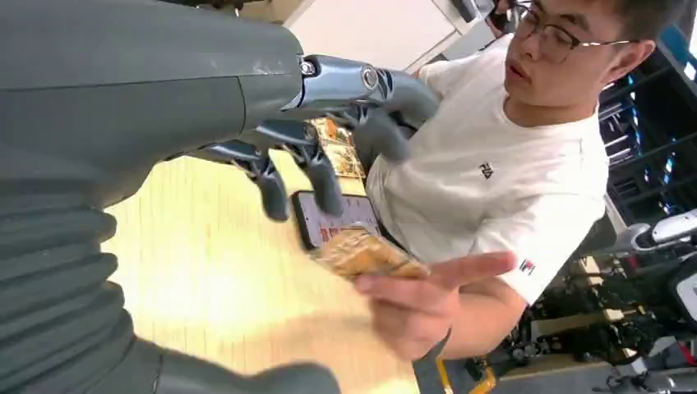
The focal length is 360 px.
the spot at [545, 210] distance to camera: 18.3 inches
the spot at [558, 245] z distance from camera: 17.9 inches
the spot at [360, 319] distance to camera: 18.3 inches
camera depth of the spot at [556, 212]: 18.2 inches
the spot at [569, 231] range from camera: 18.1 inches
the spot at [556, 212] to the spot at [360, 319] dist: 11.5 inches
